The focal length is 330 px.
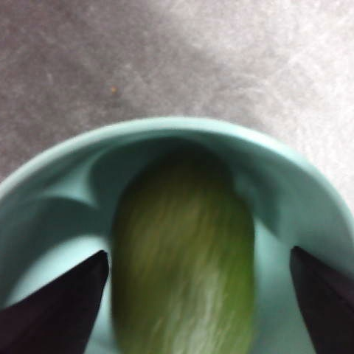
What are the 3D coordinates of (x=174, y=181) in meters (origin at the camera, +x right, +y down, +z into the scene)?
(-0.001, 0.002, 0.108)

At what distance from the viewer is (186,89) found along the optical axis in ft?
0.45

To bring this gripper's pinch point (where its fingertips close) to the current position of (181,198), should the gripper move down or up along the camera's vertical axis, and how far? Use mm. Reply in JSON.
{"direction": "up", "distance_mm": 23}

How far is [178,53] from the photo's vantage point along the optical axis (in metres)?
0.13

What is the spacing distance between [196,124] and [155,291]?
0.06 m

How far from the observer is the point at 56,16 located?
4.92 inches

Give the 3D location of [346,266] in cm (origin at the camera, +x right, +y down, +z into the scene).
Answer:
(5.8, 3.1, 11.1)

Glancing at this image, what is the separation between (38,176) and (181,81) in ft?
0.21

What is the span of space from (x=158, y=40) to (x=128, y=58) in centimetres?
1.3

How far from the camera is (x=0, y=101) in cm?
13.0

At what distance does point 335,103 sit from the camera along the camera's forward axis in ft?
0.47

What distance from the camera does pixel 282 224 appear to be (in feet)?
0.43

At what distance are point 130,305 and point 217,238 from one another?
32mm

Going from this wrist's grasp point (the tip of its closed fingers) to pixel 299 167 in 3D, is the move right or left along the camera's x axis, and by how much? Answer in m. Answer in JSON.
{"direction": "right", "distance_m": 0.035}

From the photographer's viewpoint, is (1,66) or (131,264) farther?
(1,66)

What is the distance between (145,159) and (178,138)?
0.048ft

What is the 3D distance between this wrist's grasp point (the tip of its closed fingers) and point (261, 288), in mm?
31

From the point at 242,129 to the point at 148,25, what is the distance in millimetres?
54

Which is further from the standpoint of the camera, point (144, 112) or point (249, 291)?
point (144, 112)

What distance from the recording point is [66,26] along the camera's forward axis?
126mm

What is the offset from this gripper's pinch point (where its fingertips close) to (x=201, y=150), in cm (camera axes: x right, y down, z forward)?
(0.0, -3.9, 0.0)

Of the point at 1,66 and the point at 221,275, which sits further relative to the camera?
the point at 1,66

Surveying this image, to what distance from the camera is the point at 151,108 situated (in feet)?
0.45

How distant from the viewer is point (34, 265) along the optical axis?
12.7 cm

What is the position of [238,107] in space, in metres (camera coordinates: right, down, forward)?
(0.026, -0.030, 0.140)
